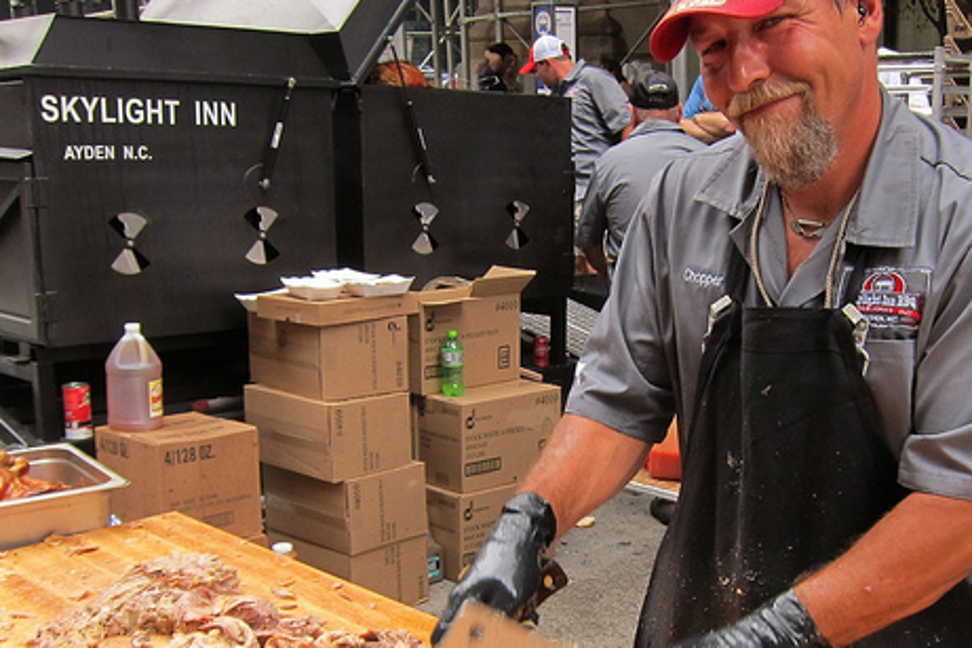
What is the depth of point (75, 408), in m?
4.926
